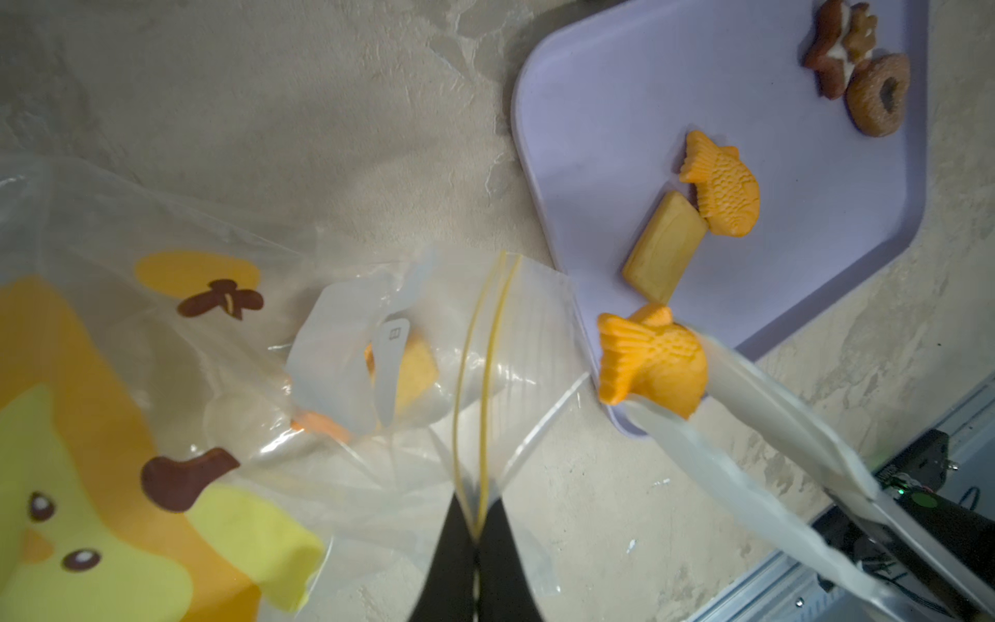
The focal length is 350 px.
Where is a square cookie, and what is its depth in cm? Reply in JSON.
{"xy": [665, 248], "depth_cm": 20.2}
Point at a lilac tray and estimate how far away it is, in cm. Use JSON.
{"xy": [835, 214], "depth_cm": 24.9}
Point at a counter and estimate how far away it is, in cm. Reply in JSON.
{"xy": [324, 108], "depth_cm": 14.5}
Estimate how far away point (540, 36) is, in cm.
16.6
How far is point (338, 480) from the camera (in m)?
0.166
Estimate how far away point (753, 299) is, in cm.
24.1
